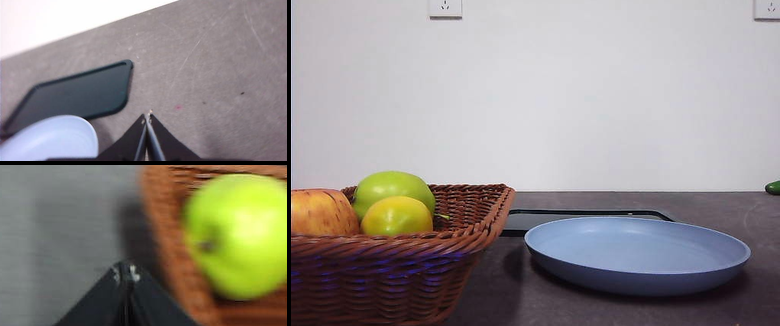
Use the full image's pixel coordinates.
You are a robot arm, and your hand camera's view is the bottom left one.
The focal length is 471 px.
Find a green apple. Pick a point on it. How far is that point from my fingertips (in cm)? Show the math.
Where the fingertips would meet: pixel (126, 277), depth ≈ 13.3 cm
Green apple: pixel (246, 234), depth ≈ 25.0 cm
Ahead = object depth - fingertip depth = 25.0 - 13.3 = 11.7 cm
Right of the fingertips ≈ 6.3 cm
Down from the fingertips ≈ 0.1 cm
Straight-line distance = √(ahead² + right² + down²) = √(11.7² + 6.3² + 0.1²) = 13.3 cm
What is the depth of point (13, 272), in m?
0.284
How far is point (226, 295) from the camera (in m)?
0.268
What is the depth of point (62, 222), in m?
0.332
